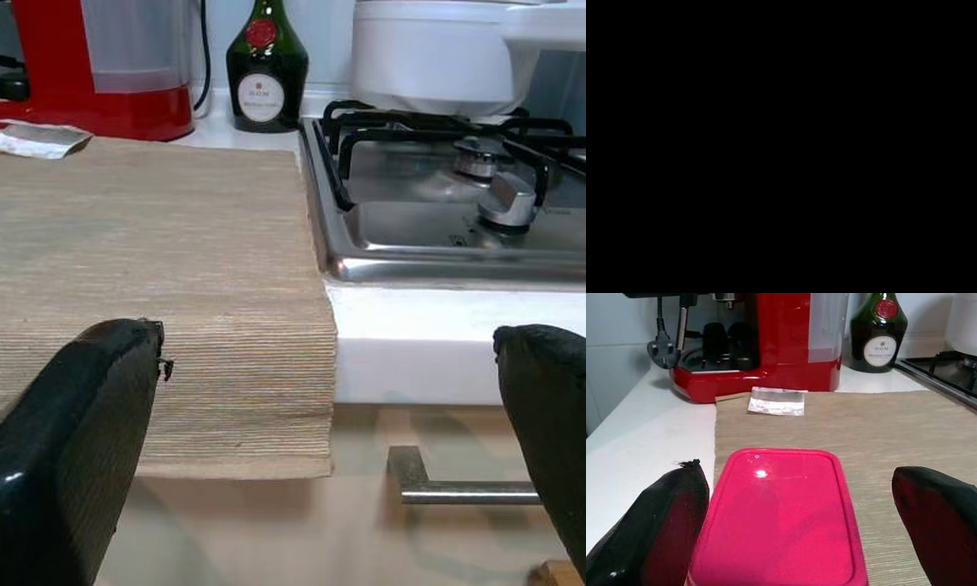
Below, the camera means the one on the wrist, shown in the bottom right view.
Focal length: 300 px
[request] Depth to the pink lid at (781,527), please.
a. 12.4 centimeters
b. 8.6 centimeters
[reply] a
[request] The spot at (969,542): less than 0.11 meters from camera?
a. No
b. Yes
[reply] b
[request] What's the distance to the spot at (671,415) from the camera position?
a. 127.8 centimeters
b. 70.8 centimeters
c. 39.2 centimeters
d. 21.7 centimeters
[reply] c
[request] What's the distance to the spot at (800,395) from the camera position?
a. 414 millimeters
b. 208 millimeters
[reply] a
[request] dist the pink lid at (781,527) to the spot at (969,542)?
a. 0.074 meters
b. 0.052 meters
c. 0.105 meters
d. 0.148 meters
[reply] a
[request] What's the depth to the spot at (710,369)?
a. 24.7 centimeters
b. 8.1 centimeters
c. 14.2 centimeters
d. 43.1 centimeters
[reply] d
